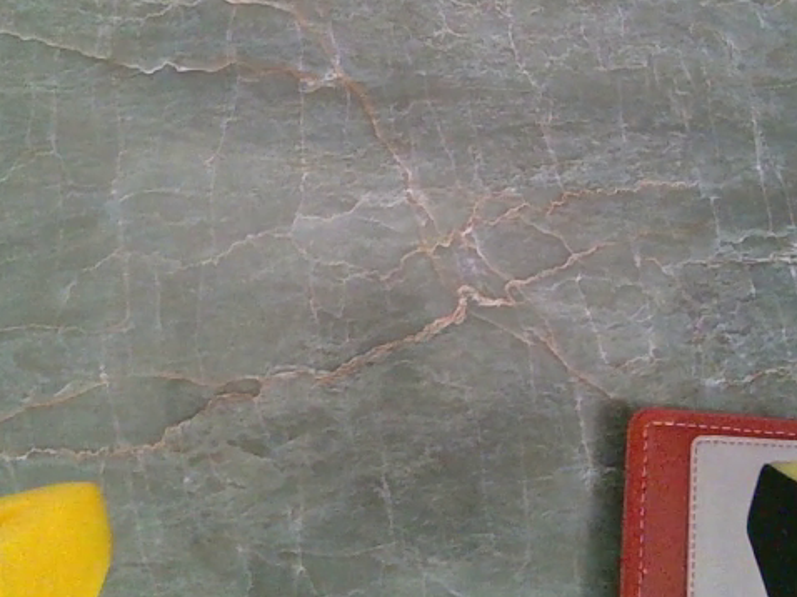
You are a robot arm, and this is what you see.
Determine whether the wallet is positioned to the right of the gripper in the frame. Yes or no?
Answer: Yes.
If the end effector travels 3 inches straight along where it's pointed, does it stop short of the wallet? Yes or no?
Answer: No.
